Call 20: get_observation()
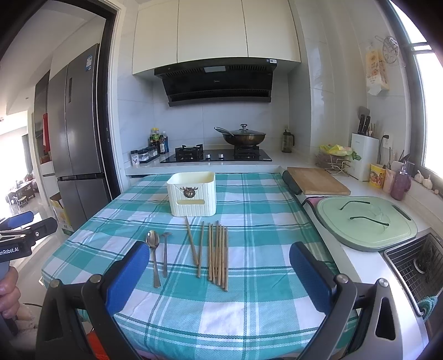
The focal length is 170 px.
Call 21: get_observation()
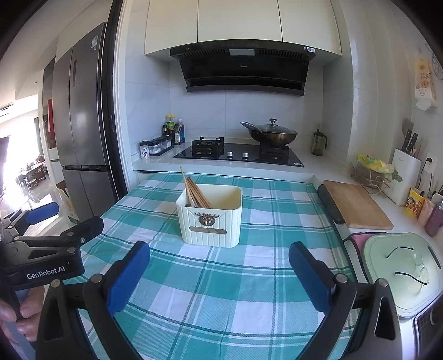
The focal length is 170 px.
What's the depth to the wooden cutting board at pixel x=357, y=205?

approx. 17.6 inches

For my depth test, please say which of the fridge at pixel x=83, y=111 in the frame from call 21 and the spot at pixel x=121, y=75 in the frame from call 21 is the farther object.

the fridge at pixel x=83, y=111 in the frame from call 21

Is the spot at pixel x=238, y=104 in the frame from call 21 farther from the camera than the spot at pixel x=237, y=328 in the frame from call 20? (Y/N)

Y

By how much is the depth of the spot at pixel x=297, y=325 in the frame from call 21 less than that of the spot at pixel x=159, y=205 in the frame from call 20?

17.5 inches

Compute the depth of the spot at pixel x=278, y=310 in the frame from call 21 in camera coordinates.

approx. 10.6 inches

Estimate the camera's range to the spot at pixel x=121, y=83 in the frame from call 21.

approx. 26.9 inches

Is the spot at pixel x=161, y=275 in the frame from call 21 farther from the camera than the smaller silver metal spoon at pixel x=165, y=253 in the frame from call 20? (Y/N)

N

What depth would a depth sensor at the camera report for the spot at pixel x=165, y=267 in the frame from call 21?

approx. 14.7 inches

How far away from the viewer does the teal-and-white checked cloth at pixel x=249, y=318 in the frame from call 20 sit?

approx. 9.4 inches

